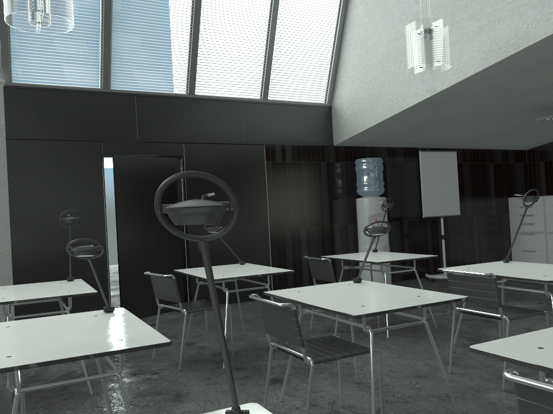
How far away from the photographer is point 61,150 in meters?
5.63

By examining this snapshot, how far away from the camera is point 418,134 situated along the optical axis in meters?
7.17

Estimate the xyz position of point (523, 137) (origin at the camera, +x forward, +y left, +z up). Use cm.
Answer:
(810, -380, 108)

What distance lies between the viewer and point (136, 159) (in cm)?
585

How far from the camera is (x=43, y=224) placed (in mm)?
5512

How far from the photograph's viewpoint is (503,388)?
10.2 feet

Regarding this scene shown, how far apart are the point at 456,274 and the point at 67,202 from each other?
13.5 feet

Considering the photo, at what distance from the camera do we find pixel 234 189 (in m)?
6.54

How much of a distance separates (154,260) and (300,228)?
6.52 feet

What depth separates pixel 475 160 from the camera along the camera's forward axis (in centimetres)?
854

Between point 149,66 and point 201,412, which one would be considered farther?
point 149,66

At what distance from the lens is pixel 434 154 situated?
299 inches

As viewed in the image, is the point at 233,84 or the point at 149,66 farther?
the point at 233,84

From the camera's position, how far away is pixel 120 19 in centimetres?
577

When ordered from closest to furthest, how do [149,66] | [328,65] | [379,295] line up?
[379,295], [149,66], [328,65]

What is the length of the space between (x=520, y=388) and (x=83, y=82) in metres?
5.54

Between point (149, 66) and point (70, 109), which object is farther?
point (149, 66)

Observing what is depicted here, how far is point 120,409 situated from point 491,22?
4.55 metres

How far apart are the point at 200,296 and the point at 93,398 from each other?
119 inches

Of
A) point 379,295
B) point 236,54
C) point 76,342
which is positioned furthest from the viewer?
point 236,54

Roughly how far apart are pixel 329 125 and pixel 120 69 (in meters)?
2.86

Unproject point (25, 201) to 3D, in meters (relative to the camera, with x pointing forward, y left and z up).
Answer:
(5.44, 2.60, 0.06)

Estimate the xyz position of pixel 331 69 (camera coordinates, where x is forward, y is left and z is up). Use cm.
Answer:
(712, -75, 187)
